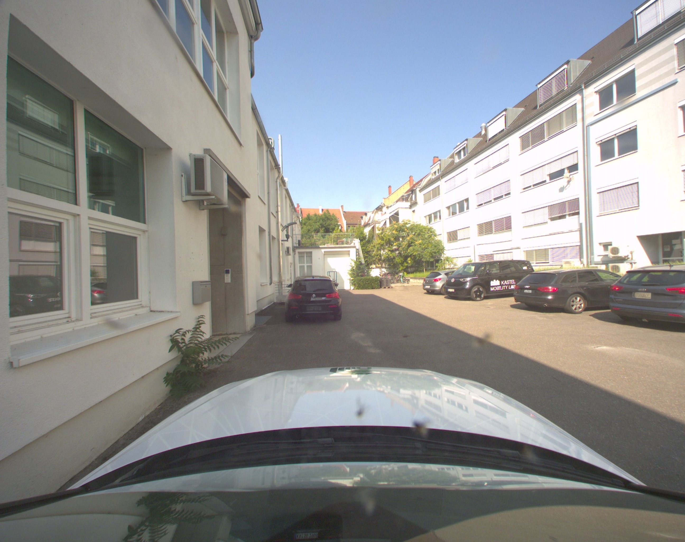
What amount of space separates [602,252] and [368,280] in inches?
602

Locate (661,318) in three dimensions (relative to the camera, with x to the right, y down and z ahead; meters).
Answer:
(7.01, 1.07, 5.71)

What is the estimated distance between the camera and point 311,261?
24.1 meters

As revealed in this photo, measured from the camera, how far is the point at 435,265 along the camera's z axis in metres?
34.1

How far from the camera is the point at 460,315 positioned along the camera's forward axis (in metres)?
8.49

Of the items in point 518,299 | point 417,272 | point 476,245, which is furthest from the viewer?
point 417,272

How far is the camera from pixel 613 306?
656 centimetres

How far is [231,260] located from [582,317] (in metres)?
9.92

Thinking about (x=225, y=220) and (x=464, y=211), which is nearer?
(x=225, y=220)

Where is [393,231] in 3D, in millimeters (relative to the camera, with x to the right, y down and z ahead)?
(5630, -4565, 30885)

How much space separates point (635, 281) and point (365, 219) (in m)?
53.4

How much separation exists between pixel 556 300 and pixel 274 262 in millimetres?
12646

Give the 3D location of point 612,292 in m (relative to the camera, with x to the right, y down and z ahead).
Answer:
(6.87, 0.59, 6.64)

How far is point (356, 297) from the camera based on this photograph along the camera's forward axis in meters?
14.7

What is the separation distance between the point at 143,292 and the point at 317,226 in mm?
49844

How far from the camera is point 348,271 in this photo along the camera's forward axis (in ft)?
80.5

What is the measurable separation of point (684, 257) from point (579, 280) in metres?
8.87

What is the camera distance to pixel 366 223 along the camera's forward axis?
54.4 metres

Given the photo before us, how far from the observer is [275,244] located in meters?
14.5

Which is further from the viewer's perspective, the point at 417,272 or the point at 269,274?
the point at 417,272

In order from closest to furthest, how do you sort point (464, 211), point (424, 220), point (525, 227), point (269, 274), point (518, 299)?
point (518, 299) → point (269, 274) → point (525, 227) → point (464, 211) → point (424, 220)

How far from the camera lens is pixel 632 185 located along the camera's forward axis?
556 inches

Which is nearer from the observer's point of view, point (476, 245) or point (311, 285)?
point (311, 285)
